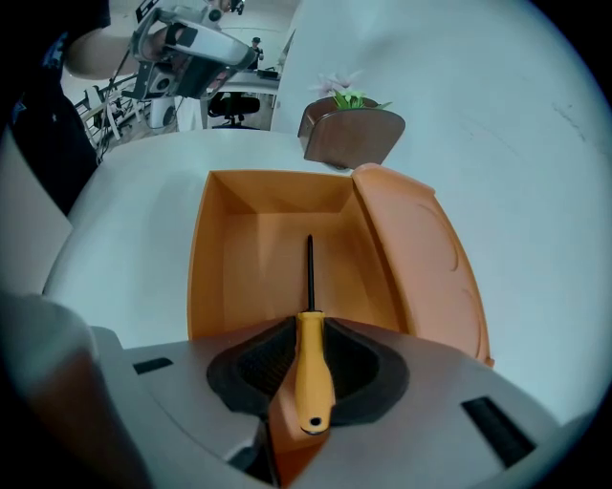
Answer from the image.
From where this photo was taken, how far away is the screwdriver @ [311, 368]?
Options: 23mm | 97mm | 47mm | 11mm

97mm

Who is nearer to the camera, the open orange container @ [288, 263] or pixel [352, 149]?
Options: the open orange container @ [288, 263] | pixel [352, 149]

the open orange container @ [288, 263]

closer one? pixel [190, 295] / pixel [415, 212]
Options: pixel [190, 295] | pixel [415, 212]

pixel [190, 295]

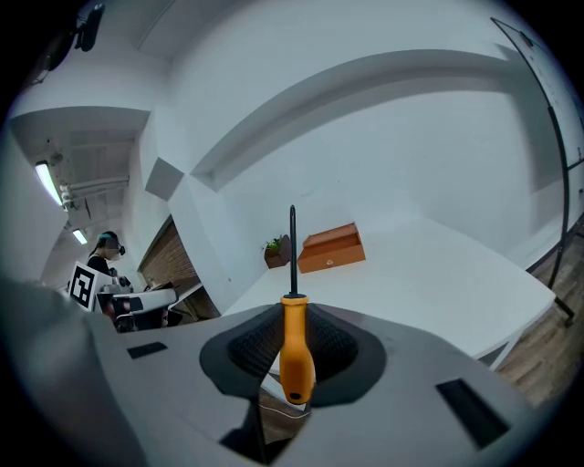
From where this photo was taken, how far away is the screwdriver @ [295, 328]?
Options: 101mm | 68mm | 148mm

101mm

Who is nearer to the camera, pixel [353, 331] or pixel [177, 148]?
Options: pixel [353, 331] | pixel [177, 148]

pixel [353, 331]

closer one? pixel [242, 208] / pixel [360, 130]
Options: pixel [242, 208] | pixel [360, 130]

pixel [360, 130]

